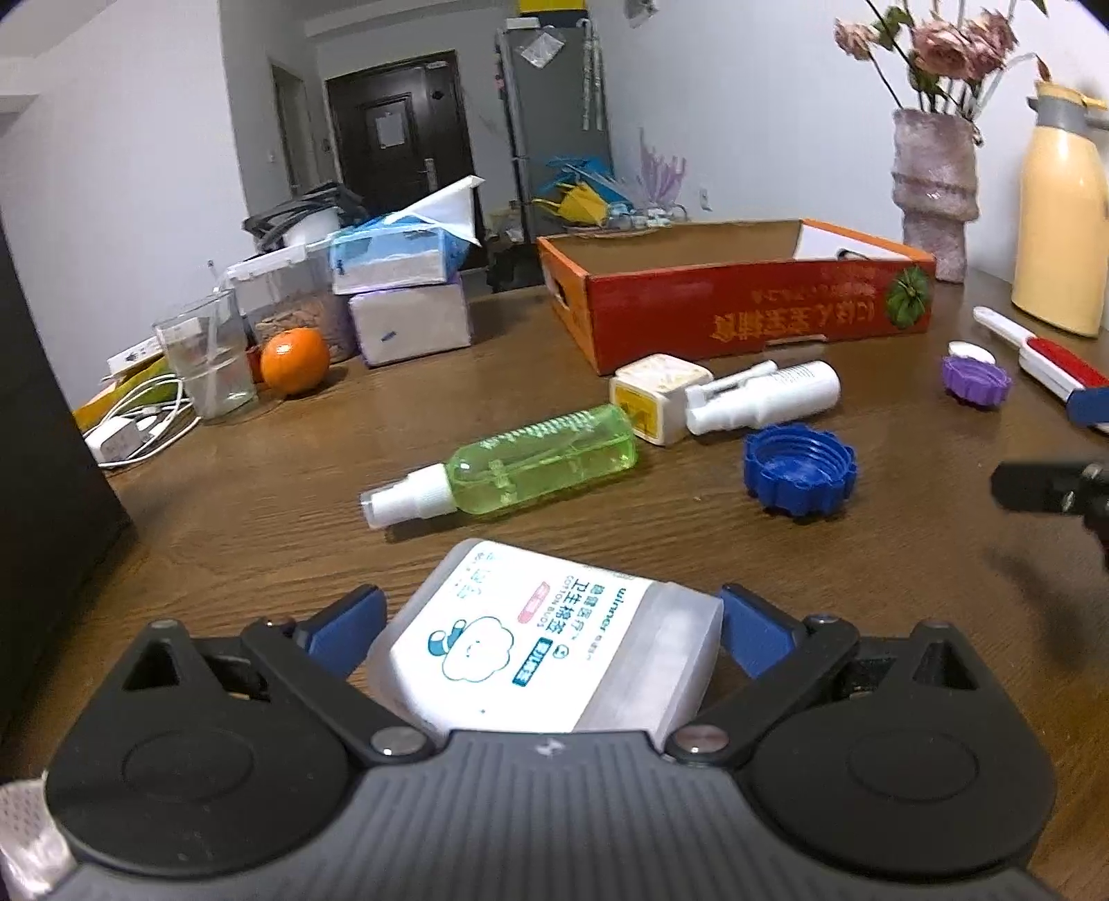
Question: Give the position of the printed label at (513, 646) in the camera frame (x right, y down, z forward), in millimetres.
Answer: (-9, 44, 120)

